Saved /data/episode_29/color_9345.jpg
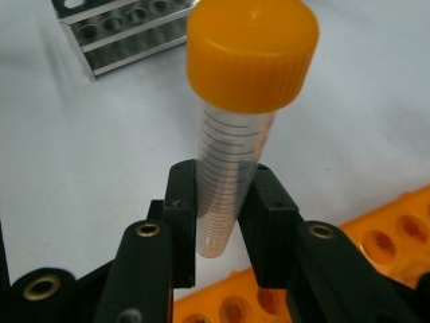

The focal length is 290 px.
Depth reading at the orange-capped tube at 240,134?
2.4 inches
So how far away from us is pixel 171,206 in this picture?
2.9 inches
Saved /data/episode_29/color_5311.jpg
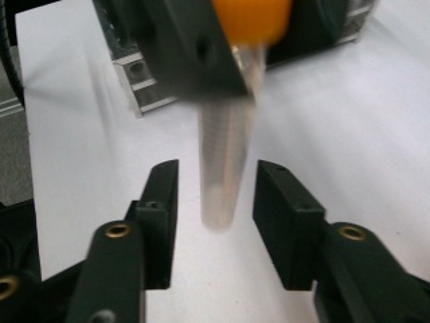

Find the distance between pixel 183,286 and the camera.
8.1 inches
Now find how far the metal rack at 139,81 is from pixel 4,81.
51.5 inches
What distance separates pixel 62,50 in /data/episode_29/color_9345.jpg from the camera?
11.7 inches
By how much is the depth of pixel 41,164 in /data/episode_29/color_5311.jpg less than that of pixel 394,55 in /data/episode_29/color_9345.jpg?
2.0 inches
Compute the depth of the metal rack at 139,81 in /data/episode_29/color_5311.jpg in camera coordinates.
9.5 inches
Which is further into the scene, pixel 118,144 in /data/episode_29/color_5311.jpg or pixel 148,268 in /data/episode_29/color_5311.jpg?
Pixel 118,144 in /data/episode_29/color_5311.jpg
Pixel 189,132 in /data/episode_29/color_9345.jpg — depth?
10.2 inches
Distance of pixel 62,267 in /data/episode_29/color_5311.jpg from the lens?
8.4 inches
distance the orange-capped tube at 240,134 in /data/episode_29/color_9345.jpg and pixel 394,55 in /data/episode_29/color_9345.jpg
12.3 inches
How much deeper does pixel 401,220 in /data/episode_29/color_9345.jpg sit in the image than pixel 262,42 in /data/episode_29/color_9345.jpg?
5.6 inches
